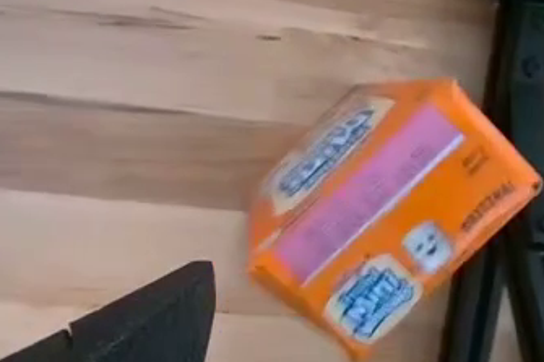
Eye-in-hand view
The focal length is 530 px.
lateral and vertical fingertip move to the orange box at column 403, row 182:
0.2 in right; 0.4 in up
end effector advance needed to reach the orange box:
1.2 in
